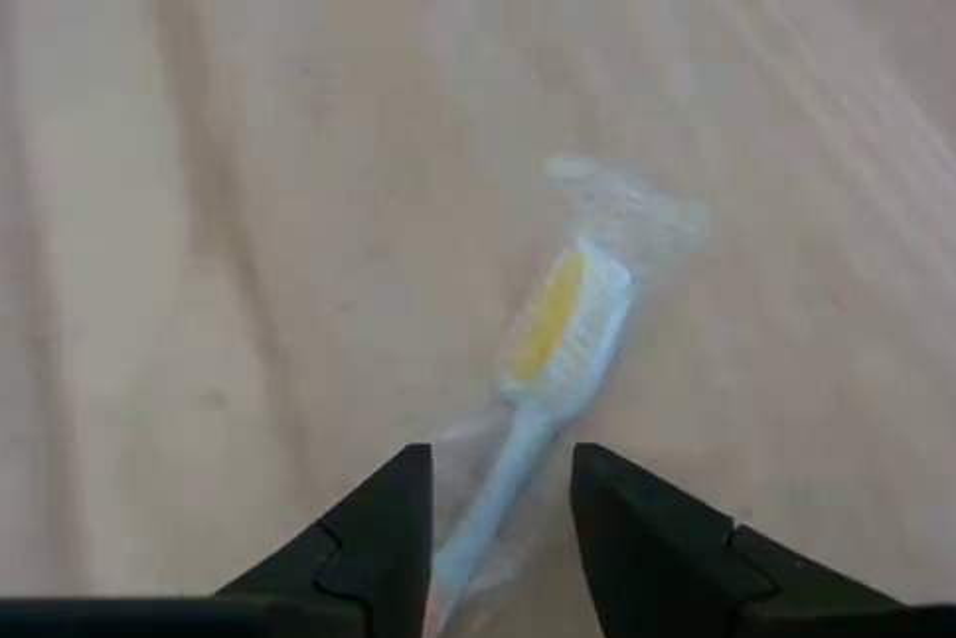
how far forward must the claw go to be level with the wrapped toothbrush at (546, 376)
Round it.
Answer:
2 centimetres
